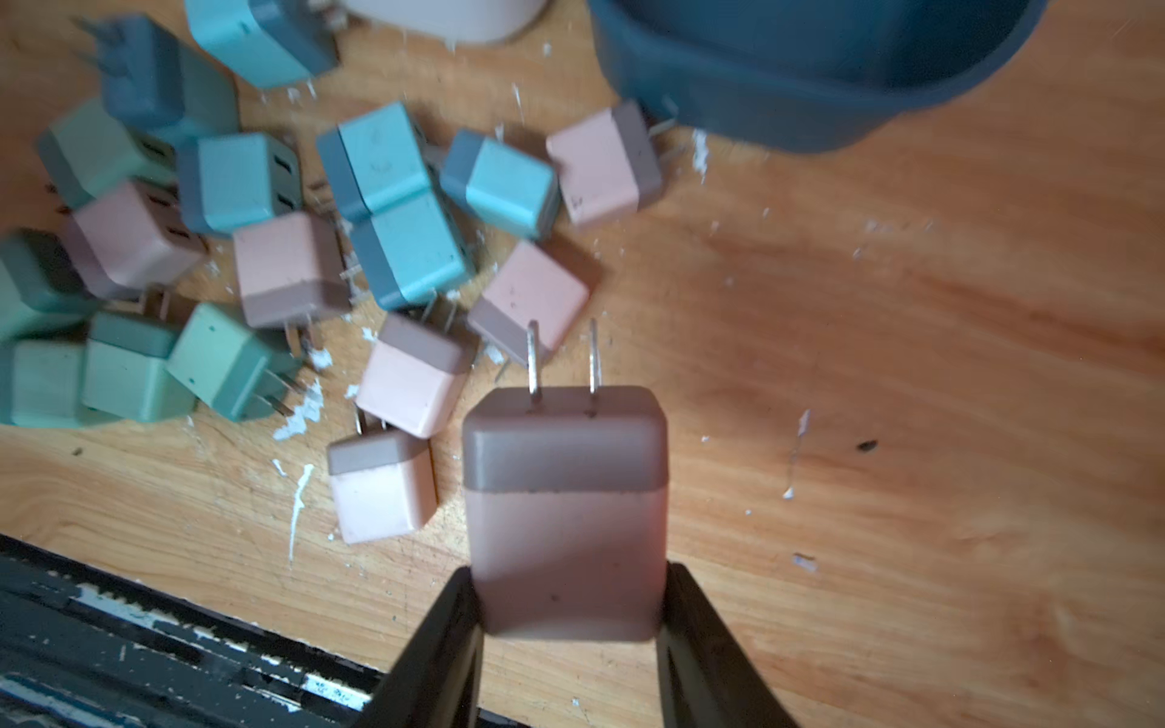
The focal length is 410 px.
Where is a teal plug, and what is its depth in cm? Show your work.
Position in the image: (236, 365)
Opposite edges: (215, 410), (260, 331)
Size in the image = √((260 - 215)² + (410 - 331)²) = 91 px
Physical size ≈ 4.2 cm
Depth = focal length × physical size / size in the image = 410 × 4.2 / 91 = 18.9 cm
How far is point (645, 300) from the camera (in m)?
0.210
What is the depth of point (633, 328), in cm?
21.0
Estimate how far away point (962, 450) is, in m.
0.199
